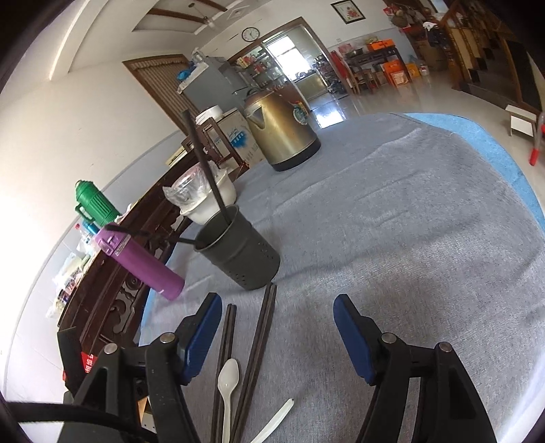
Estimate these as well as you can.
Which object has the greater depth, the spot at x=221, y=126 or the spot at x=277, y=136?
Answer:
the spot at x=221, y=126
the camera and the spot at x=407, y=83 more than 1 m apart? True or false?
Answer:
true
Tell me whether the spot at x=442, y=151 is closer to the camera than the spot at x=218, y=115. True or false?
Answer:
true
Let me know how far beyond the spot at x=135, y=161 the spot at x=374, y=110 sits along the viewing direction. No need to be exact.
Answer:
0.5 m
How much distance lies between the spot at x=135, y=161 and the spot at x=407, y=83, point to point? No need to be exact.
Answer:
4.1 m
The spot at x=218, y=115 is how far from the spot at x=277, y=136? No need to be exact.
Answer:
2.0 m
